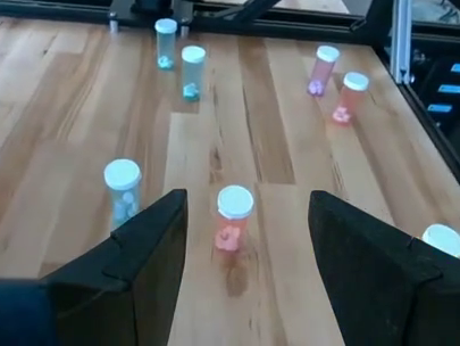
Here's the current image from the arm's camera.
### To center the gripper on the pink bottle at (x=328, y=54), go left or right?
Right.

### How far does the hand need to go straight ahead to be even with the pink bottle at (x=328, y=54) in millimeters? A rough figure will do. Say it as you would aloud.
Three hundred sixty-one millimetres.

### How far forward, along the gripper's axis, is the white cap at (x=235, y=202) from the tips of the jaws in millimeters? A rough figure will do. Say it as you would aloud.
One hundred forty-four millimetres.

